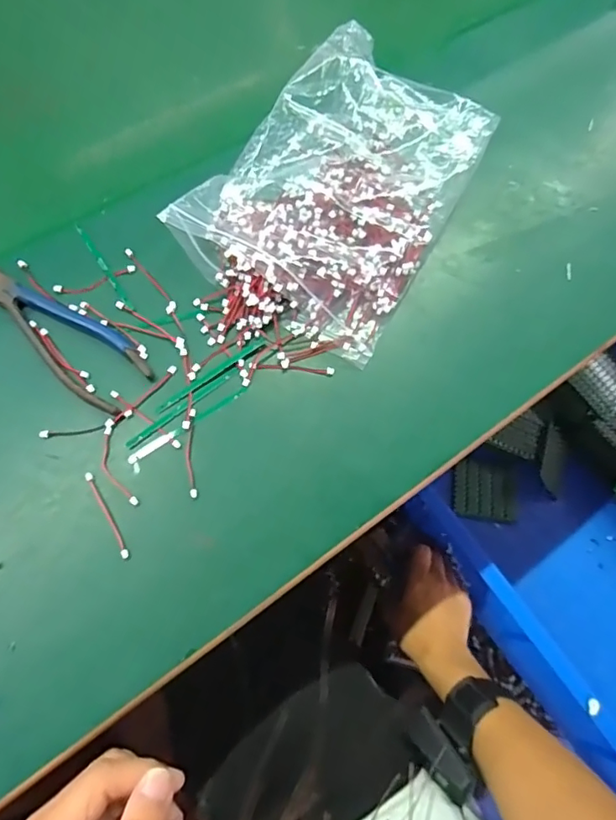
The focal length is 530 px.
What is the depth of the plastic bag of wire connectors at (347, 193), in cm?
39.3
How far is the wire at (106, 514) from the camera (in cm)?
32.1
